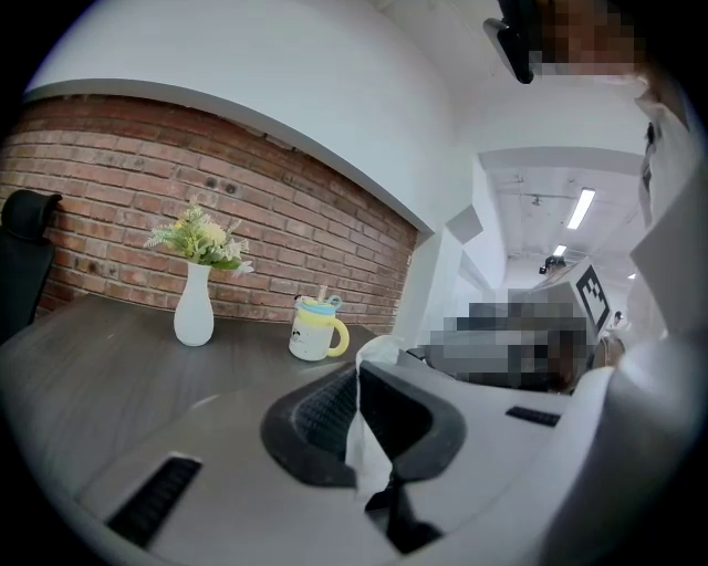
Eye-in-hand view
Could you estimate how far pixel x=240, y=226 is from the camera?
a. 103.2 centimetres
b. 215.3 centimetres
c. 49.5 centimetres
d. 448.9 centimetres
c

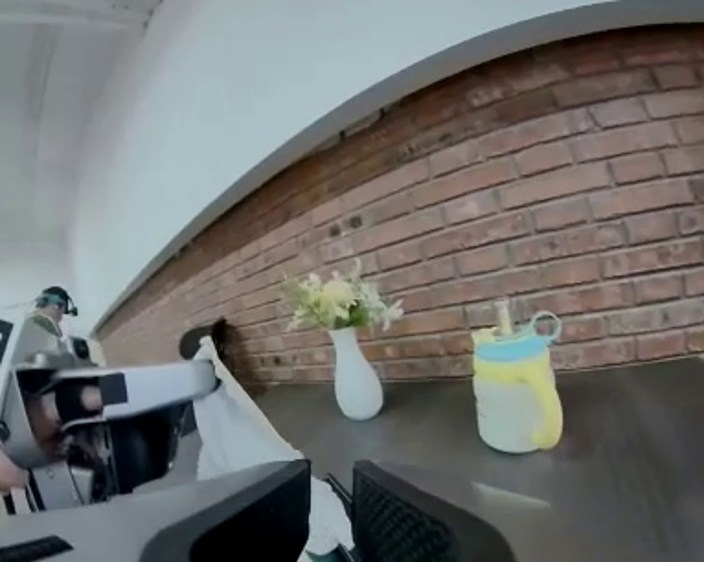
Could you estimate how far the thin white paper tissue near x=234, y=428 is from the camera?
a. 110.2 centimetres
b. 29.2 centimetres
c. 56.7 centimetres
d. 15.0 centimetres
d

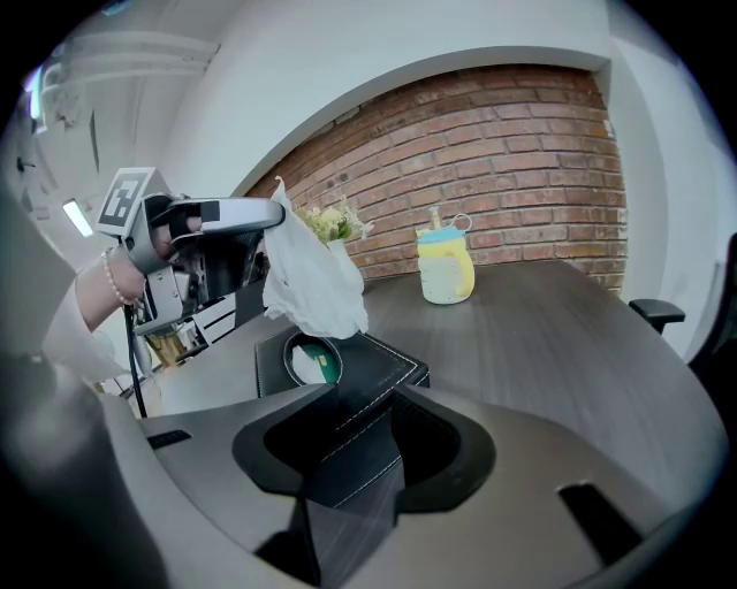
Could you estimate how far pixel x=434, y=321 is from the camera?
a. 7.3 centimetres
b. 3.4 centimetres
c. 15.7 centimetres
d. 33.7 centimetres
d

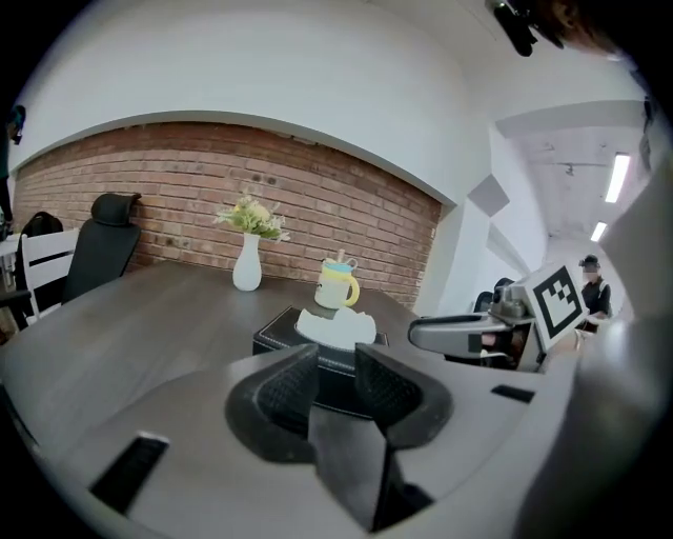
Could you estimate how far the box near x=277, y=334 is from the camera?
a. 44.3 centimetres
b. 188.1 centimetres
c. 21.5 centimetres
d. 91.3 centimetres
c

